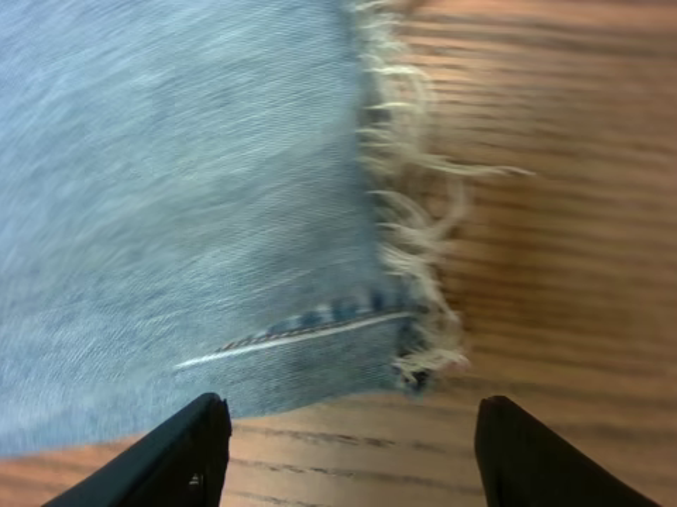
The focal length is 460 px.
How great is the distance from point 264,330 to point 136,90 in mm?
75

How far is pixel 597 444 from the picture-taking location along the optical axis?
0.116m

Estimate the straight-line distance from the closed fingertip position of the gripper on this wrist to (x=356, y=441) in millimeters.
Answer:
40

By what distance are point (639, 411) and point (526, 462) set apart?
0.065 metres

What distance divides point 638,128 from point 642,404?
0.224 feet

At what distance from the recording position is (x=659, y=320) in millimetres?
109

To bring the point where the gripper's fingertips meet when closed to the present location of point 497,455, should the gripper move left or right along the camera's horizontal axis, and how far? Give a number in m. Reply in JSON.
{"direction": "right", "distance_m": 0.027}

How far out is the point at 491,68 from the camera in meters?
0.108

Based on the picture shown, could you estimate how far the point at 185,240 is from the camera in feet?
0.430

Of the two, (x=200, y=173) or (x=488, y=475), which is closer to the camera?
(x=488, y=475)

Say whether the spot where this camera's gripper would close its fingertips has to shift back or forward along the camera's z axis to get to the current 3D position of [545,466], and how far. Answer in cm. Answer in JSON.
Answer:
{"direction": "back", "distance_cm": 3.1}

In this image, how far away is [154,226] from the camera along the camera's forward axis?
13.2 centimetres

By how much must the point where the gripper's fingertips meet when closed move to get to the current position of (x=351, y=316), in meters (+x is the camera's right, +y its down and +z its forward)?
(0.001, -0.018, 0.029)

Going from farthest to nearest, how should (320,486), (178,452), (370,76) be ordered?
(320,486) → (370,76) → (178,452)

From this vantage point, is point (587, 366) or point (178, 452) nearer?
point (178, 452)

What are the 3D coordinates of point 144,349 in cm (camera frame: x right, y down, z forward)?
(-5.8, 2.9, 13.9)

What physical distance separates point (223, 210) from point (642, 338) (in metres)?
0.113

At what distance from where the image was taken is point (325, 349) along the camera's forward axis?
0.417ft

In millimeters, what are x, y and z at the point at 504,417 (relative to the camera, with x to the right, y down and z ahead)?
(29, 29, 80)

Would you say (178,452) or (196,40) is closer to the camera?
(178,452)

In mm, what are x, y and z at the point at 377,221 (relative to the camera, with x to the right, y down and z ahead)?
(10, -8, 119)

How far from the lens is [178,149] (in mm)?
127

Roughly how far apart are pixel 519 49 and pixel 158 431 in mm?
110

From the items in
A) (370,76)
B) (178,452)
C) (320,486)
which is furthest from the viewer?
(320,486)

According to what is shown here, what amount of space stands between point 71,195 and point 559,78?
0.448 feet

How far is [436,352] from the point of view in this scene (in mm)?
121

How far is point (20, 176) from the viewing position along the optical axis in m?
0.139
